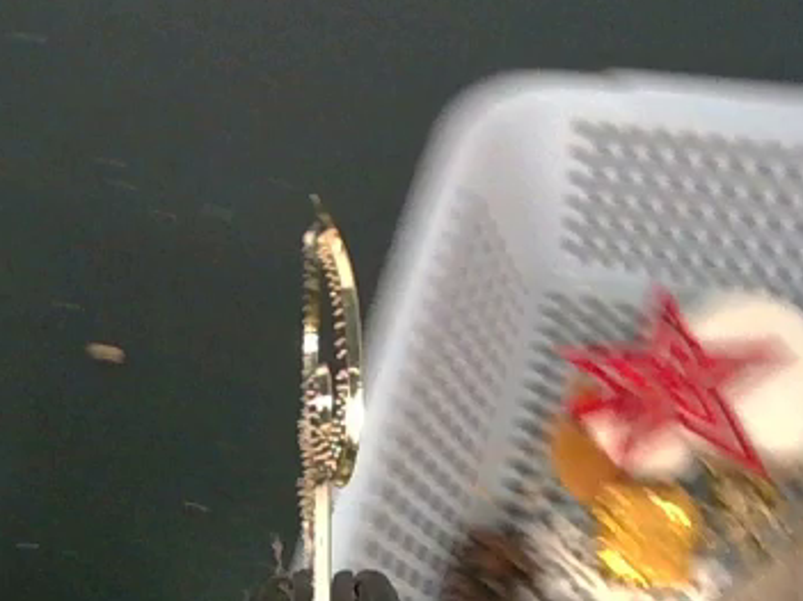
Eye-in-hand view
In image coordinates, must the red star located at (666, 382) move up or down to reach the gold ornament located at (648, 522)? down
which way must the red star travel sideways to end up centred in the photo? left
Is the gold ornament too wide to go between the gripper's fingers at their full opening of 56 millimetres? No.
